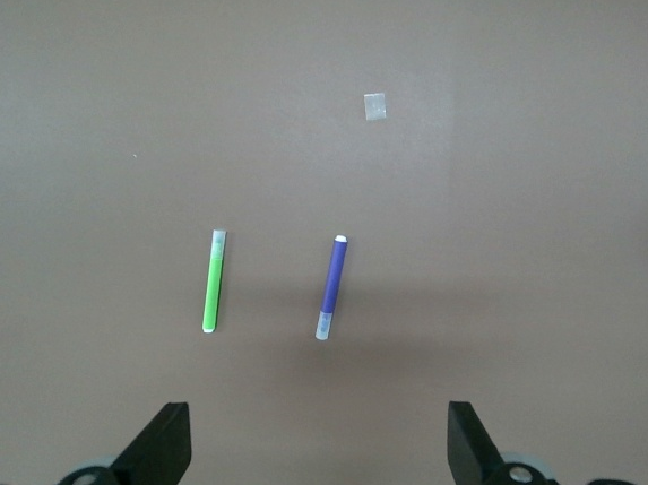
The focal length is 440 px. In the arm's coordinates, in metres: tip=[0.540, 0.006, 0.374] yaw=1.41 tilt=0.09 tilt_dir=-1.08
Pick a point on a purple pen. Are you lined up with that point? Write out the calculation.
Purple pen: at (334, 287)
Going straight down, the gripper lands at: (362, 252)
Gap right in the image ≈ -0.036 m
Gap up in the image ≈ -0.042 m
Image right, in the arm's axes = (cos(yaw), sin(yaw)) = (cos(1.41), sin(1.41)) = (0.160, 0.987)
Image up, in the arm's axes = (-sin(yaw), cos(yaw)) = (-0.987, 0.160)
Move = gap right · image right + gap up · image up = -0.036 · (0.160, 0.987) + (-0.042) · (-0.987, 0.160) = (0.036, -0.042) m
Target = tip + move = (0.540, 0.006) + (0.036, -0.042) = (0.576, -0.036) m
Distance to move = √(0.036² + (-0.042)²) = 0.055 m
Lined up (within 0.02 m)? 0.055 ≥ 0.02, so no
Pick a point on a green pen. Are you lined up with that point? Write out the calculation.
Green pen: at (213, 282)
Going straight down, the gripper lands at: (362, 252)
Gap right in the image ≈ -0.188 m
Gap up in the image ≈ -0.035 m
Image right, in the arm's axes = (cos(yaw), sin(yaw)) = (cos(1.41), sin(1.41)) = (0.160, 0.987)
Image up, in the arm's axes = (-sin(yaw), cos(yaw)) = (-0.987, 0.160)
Move = gap right · image right + gap up · image up = -0.188 · (0.160, 0.987) + (-0.035) · (-0.987, 0.160) = (0.004, -0.191) m
Target = tip + move = (0.540, 0.006) + (0.004, -0.191) = (0.544, -0.185) m
Distance to move = √(0.004² + (-0.191)²) = 0.191 m
Lined up (within 0.02 m)? 0.191 ≥ 0.02, so no
